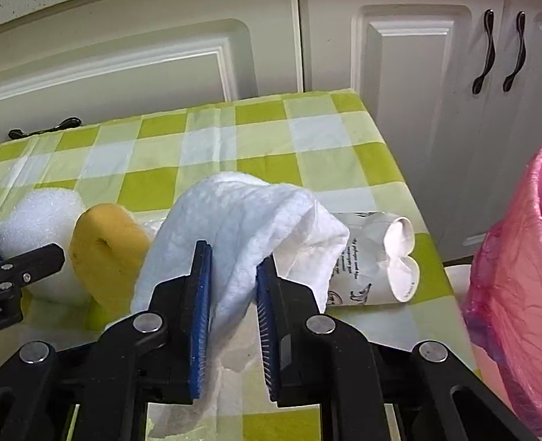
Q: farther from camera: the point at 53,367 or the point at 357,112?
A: point at 357,112
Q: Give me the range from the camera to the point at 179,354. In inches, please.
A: 3.0
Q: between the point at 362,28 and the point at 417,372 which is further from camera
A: point at 362,28
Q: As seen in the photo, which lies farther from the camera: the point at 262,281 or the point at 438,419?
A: point at 262,281
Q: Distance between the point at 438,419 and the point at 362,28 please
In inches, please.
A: 16.7
